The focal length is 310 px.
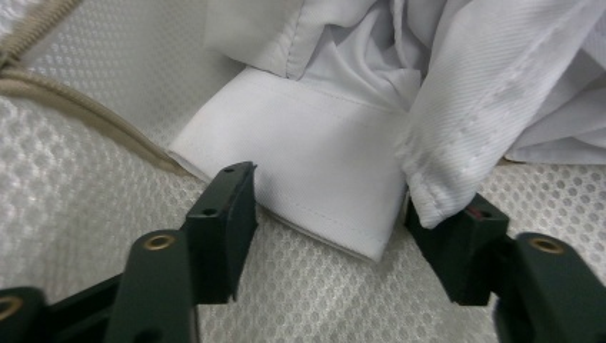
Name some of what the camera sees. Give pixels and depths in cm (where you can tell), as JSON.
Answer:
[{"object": "mesh", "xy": [70, 215]}, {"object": "white cloth", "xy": [308, 165], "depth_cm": 10.6}]

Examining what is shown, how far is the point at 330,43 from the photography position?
118 millimetres

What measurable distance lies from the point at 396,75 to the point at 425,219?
2.33 inches

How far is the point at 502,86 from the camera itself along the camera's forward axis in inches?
2.60

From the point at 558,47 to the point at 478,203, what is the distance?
0.121ft

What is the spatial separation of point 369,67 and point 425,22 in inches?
0.98

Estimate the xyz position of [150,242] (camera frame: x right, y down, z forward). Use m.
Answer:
(-0.032, 0.015, 0.066)

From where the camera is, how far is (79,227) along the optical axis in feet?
0.356

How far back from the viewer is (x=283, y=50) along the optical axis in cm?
12.1

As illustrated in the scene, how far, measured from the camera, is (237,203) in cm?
7.8

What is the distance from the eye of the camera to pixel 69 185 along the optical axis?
0.379 feet

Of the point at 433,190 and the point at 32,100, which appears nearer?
the point at 433,190

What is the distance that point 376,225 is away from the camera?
0.092 m

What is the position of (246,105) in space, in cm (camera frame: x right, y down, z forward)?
(-2.2, -2.6, 11.9)

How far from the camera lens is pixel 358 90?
4.61 inches

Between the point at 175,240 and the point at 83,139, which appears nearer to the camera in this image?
the point at 175,240

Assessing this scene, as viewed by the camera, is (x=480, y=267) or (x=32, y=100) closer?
(x=480, y=267)

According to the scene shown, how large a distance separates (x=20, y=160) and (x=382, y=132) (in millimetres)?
138
